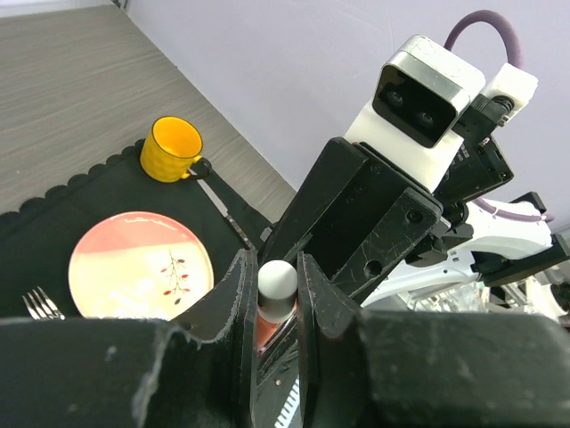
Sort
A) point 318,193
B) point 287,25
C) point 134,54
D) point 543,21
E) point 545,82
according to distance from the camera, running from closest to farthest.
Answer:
point 318,193 < point 543,21 < point 545,82 < point 287,25 < point 134,54

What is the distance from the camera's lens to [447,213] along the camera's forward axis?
0.961 feet

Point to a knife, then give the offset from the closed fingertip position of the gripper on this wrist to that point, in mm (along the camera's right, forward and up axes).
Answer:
[223,209], offset (-118, 526, 30)

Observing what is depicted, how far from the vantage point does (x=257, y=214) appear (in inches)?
28.24

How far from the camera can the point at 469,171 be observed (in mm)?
233

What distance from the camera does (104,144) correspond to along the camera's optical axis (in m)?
0.605

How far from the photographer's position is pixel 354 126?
20.1cm

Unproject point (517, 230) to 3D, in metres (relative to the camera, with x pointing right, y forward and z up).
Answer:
(0.261, 0.391, -0.016)

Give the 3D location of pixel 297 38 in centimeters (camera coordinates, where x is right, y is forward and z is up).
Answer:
(2.4, 69.0, 35.1)

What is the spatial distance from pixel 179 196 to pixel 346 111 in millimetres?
377

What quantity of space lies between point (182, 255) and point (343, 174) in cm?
44.9

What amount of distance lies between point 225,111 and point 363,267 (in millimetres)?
731

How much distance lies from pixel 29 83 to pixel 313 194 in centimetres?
62.9

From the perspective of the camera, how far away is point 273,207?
0.769m

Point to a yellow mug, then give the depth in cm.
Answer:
(171, 149), 60.9 cm

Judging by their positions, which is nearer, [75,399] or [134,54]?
[75,399]

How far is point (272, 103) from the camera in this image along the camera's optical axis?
79.1 cm

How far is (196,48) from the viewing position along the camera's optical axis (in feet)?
2.633

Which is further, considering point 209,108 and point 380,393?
point 209,108
